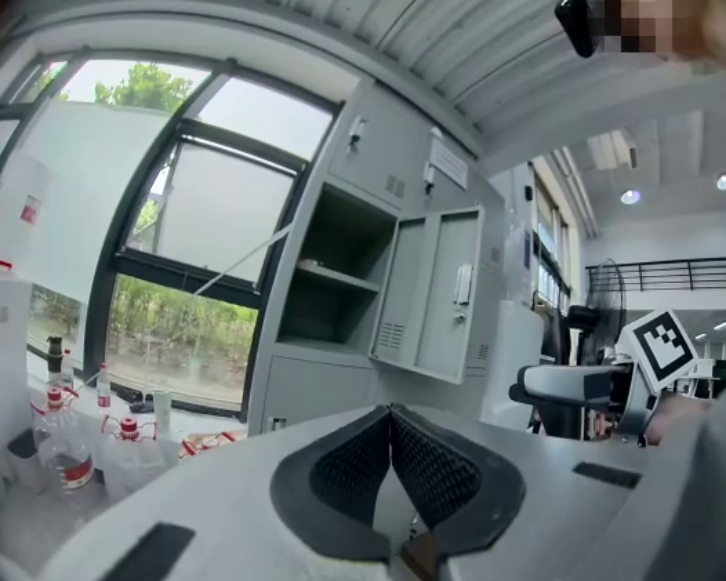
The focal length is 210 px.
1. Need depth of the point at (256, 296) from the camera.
The depth is 1.044 m.
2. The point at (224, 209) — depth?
Its depth is about 1.052 m.
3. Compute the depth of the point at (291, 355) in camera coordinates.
0.454 m or so.
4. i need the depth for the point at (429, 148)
It's about 0.697 m away.
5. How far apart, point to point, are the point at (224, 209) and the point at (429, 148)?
I get 1.103 m.
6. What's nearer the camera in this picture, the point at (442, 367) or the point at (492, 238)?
The point at (442, 367), I think.
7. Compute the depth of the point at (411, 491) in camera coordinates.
Roughly 0.072 m from the viewpoint.
